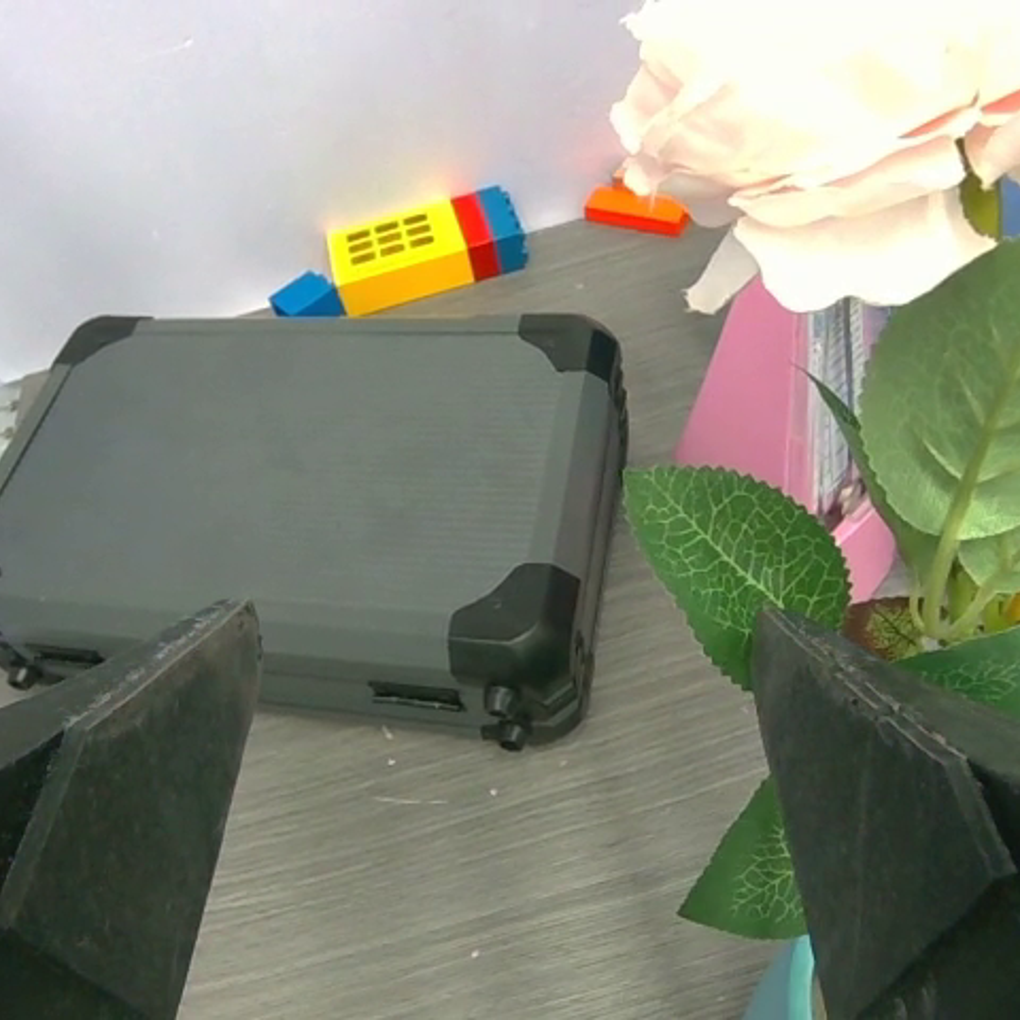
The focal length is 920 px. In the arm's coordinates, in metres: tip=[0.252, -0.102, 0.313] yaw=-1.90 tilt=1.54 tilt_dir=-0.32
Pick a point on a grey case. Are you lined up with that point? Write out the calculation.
Grey case: pixel (334, 468)
Going straight down, the gripper lands at: (624, 1000)
Error right in the image ≈ -0.121 m
Error up in the image ≈ 0.222 m
Image right, in the arm's axes = (cos(yaw), sin(yaw)) = (cos(-1.90), sin(-1.90)) = (-0.323, -0.946)
Image up, in the arm's axes = (-sin(yaw), cos(yaw)) = (0.946, -0.323)
Move = error right * image right + error up * image up = -0.121 * (-0.323, -0.946) + 0.222 * (0.946, -0.323) = (0.249, 0.043) m
New position = tip + move = (0.252, -0.102) + (0.249, 0.043) = (0.501, -0.059) m
Length of the move = sqrt(0.249^2 + 0.043^2) = 0.253 m
Lined up (within 0.02 m)? 0.253 >= 0.02, so no
